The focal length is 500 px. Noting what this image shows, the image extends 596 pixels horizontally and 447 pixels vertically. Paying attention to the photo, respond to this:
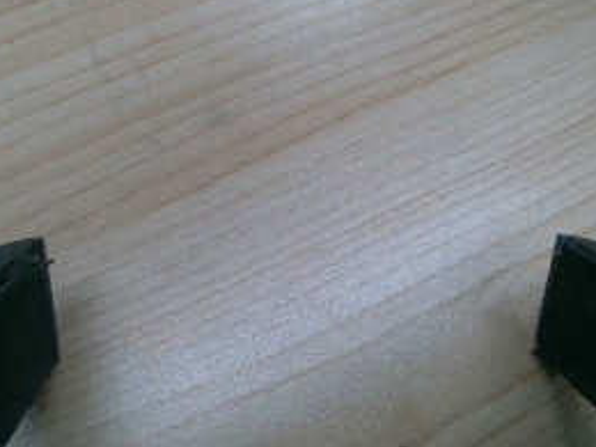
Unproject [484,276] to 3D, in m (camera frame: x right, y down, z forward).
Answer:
(0.038, 0.011, 0.108)

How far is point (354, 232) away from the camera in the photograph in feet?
0.36

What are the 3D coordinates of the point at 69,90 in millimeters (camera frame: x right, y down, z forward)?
(-58, -34, 121)

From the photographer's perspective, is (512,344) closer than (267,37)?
Yes

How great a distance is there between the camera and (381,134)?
0.12 m

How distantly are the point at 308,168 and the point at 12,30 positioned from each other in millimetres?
91

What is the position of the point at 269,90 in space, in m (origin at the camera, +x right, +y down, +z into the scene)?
(-0.008, -0.034, 0.126)

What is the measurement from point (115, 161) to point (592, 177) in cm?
11.0

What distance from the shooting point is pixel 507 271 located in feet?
0.36

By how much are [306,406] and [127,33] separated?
0.10m

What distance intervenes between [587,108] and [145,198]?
0.359 ft

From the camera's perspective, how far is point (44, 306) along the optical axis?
0.08 metres

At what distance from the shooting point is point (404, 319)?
0.336ft

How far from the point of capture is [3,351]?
6.6 cm

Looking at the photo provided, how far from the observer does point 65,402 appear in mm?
89

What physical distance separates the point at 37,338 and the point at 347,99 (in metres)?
0.09

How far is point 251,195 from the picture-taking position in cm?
11.2

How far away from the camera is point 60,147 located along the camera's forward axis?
0.372 ft

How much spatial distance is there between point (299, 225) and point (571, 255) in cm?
5.1

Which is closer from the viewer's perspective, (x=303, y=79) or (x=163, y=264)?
(x=163, y=264)

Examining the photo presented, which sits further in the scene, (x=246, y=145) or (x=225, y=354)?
(x=246, y=145)
